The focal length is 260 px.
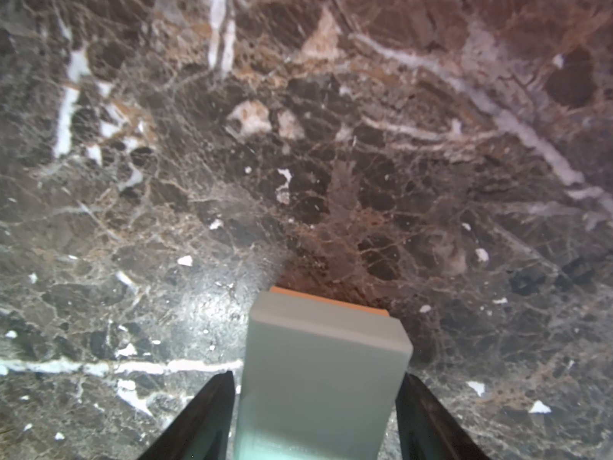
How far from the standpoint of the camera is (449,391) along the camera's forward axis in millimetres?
108

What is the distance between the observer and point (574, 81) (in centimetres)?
8.6

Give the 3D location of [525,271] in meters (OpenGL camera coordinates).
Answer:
(0.085, -0.015, -0.097)

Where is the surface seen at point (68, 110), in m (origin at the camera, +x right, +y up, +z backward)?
(-0.091, 0.043, -0.103)

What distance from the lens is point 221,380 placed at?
0.277 ft

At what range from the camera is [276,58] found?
0.093 m

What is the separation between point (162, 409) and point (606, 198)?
20.2cm

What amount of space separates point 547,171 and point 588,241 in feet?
0.099

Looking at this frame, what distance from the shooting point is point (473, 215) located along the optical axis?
0.314 feet

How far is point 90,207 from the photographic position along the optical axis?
0.357 ft

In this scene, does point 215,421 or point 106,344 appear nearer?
point 215,421

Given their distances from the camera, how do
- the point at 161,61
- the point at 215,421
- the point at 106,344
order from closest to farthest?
the point at 215,421 < the point at 161,61 < the point at 106,344

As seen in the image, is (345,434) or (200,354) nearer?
(345,434)

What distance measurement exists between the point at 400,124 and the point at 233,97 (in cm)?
6.2

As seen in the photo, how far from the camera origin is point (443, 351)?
106mm

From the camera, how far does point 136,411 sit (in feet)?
0.409

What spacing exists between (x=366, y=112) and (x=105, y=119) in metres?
0.099

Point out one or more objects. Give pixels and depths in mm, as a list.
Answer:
- lift-off lid box (323, 358): 79 mm
